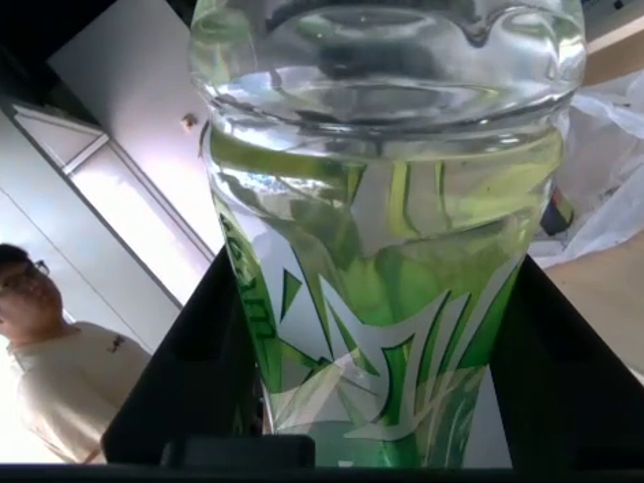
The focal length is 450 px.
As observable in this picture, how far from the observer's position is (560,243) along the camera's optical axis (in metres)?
0.601

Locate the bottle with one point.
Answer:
(385, 269)

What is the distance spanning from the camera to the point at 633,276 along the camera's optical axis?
46.9 centimetres

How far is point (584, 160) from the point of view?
69.9 cm

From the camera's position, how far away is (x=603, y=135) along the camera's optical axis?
0.676 meters

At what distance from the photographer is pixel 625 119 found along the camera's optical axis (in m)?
0.575

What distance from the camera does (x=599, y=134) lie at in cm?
67.9

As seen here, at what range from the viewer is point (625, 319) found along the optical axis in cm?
43.0

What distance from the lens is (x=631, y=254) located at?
50.0 centimetres

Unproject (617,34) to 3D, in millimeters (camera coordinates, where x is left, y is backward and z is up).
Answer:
(-463, -682, 325)
